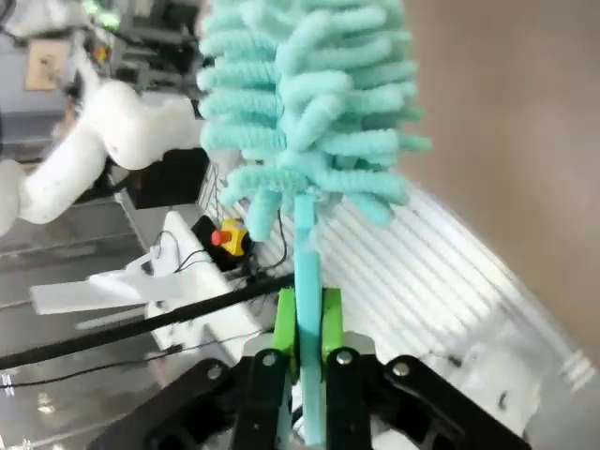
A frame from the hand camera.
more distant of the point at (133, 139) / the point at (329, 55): The point at (133, 139)
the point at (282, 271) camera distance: 85 cm
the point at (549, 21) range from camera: 27 cm
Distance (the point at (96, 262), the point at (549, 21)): 360 cm
